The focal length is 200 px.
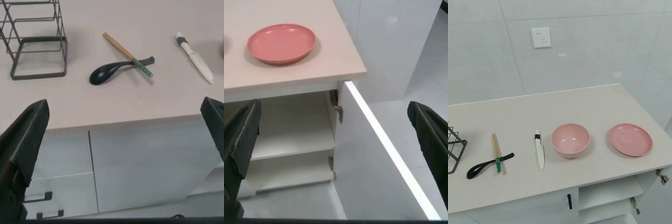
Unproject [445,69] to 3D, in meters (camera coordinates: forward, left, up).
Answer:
(1.713, -0.882, 0.348)

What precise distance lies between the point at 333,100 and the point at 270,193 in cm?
71.7

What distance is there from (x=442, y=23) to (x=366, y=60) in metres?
1.377

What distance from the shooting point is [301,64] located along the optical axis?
48.3cm

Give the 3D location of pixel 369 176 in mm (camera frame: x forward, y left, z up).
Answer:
(491, -78, -153)

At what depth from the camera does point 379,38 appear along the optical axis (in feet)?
3.664

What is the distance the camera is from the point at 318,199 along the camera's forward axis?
3.374 ft

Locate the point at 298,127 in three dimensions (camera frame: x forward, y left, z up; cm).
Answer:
(80.7, 15.1, -6.1)

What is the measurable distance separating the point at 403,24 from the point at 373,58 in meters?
0.235

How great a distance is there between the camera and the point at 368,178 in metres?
0.504

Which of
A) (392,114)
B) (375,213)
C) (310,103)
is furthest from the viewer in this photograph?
(392,114)

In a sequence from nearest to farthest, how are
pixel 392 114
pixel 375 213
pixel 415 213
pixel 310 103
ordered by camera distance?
pixel 415 213 → pixel 375 213 → pixel 310 103 → pixel 392 114

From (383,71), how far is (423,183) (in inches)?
27.16

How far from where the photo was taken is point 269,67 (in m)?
0.469

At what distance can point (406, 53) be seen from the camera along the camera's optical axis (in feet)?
4.068

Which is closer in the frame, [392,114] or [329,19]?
[329,19]

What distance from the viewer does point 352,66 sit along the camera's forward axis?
488 millimetres

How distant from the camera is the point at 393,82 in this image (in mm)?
1424

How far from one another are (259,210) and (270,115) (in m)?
0.516

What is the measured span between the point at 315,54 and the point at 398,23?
739 mm

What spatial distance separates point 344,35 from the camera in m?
0.587

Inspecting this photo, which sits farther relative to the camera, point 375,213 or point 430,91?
point 430,91
